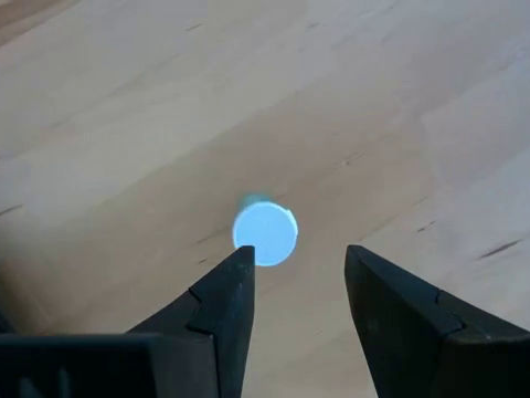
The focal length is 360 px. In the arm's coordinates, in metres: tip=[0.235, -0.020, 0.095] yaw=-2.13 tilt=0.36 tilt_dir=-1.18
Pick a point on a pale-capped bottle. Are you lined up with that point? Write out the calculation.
Pale-capped bottle: at (265, 231)
Spot straight below the gripper: (267, 244)
Offset right in the image ≈ -0.001 m
Offset up in the image ≈ 0.005 m
Image right, in the arm's axes = (cos(yaw), sin(yaw)) = (cos(-2.13), sin(-2.13)) = (-0.531, -0.848)
Image up, in the arm's axes = (-sin(yaw), cos(yaw)) = (0.848, -0.531)
Move = offset right · image right + offset up · image up = -0.001 · (-0.531, -0.848) + 0.005 · (0.848, -0.531) = (0.005, -0.002) m
Goal = tip + move = (0.235, -0.020) + (0.005, -0.002) = (0.240, -0.022) m
Length of the move = √(0.005² + (-0.002)²) = 0.005 m
Lined up (within 0.02 m)? 0.005 < 0.02, so yes
